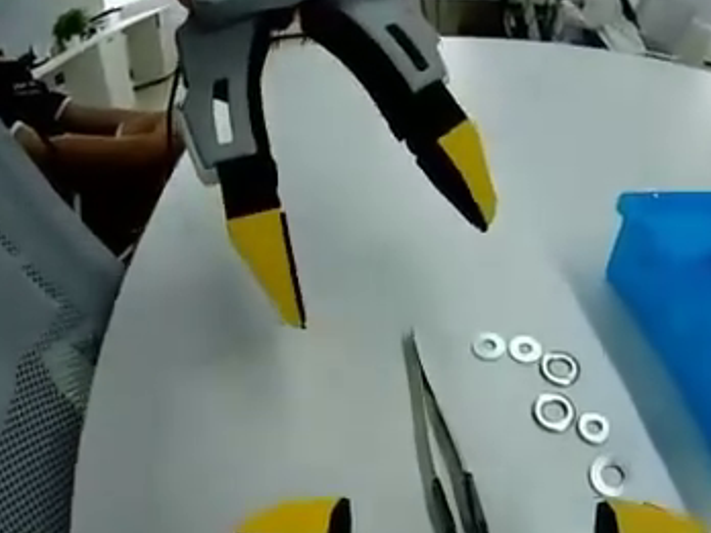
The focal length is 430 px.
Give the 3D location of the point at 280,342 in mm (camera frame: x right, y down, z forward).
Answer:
(-38, 36, 210)

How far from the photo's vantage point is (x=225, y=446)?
0.170 m

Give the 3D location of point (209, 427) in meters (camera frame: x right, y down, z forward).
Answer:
(-0.069, 0.068, 0.177)

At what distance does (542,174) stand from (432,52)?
0.585ft

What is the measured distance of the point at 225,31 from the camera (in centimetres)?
14.7

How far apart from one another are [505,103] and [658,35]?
6.400 ft

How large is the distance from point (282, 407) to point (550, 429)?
11.6cm

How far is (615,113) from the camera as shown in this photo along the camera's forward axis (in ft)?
1.356

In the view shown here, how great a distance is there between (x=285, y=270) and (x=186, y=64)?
0.299 ft

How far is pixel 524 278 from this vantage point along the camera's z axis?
22.5 centimetres

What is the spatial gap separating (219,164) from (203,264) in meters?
0.122

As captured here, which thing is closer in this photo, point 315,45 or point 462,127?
point 462,127

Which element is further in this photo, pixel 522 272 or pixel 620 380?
pixel 522 272

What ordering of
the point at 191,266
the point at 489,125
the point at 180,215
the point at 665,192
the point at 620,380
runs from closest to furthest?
the point at 620,380 < the point at 665,192 < the point at 191,266 < the point at 180,215 < the point at 489,125

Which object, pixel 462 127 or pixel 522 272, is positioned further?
pixel 522 272

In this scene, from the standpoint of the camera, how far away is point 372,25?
0.163 meters

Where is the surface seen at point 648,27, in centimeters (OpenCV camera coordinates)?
(133.5, -127.0, 155.1)

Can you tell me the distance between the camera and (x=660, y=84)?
1.764ft

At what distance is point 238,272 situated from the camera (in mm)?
253

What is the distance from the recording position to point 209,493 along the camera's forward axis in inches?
6.07

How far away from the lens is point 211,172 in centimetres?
15.6

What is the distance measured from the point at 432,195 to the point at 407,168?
0.042 meters

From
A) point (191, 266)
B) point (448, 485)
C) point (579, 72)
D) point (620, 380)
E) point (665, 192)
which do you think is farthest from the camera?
point (579, 72)
